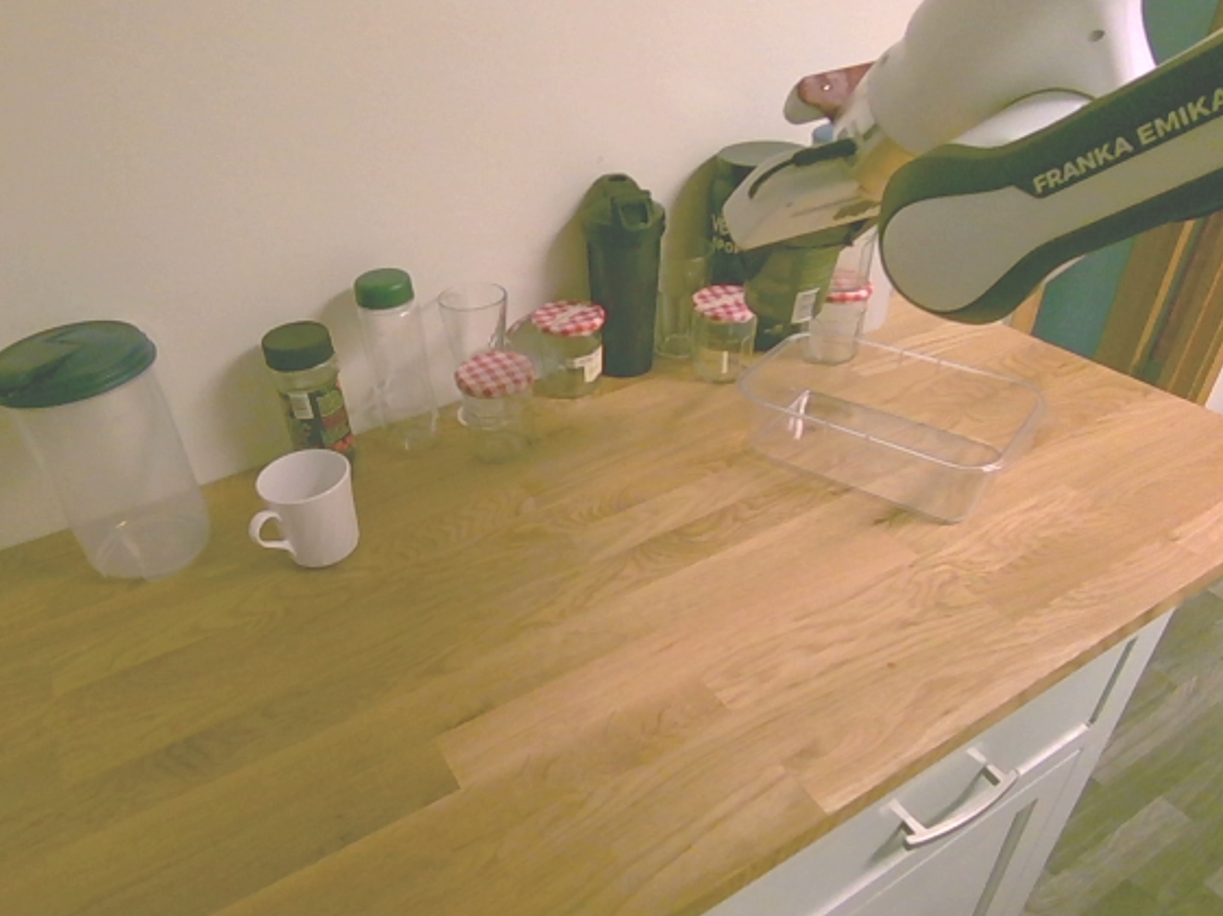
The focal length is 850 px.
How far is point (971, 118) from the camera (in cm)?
50.6
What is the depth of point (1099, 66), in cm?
44.7
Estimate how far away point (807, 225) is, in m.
0.645
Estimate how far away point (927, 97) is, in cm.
50.8
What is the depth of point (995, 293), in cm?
45.0
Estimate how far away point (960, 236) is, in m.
0.441
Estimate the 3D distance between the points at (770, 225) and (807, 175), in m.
0.045
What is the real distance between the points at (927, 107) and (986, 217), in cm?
12.7
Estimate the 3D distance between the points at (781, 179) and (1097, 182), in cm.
23.1
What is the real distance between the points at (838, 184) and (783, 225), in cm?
5.0
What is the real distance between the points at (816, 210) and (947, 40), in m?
0.154
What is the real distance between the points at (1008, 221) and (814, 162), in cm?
18.1
